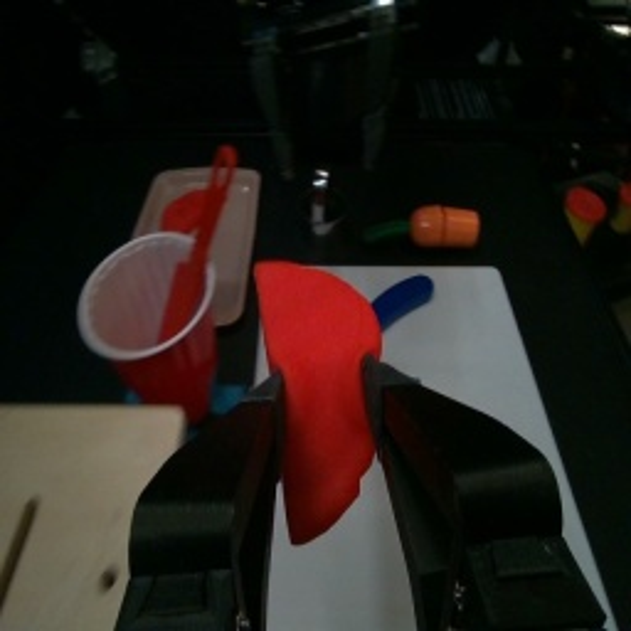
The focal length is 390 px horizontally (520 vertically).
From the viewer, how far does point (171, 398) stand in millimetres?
305

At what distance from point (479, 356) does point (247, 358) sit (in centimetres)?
23.6

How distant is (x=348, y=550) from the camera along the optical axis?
304 mm

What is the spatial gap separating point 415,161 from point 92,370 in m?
0.450

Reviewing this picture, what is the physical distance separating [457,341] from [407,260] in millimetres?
97

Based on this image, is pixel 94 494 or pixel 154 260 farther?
pixel 154 260

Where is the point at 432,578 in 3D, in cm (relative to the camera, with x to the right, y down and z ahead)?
(3.0, 5.0, 9.9)

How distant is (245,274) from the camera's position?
0.436m

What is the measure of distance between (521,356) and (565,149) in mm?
340

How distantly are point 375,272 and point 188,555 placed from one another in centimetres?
39.6

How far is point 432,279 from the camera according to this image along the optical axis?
0.441 meters

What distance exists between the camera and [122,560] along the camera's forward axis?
0.655 feet

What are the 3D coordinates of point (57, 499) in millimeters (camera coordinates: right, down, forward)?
(-146, 76, 215)

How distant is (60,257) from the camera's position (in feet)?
1.516

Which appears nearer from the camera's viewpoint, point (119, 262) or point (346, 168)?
point (119, 262)

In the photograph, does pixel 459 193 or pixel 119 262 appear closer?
pixel 119 262

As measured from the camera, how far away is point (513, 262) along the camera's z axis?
0.455m

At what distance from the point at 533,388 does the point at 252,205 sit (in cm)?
35.6

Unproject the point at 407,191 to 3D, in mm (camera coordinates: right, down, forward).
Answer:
(122, -128, 516)

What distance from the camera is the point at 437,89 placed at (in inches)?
24.81

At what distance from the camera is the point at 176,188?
52.1 cm

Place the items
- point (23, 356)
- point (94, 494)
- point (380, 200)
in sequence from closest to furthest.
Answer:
point (94, 494)
point (23, 356)
point (380, 200)

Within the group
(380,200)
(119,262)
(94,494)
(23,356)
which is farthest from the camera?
(380,200)
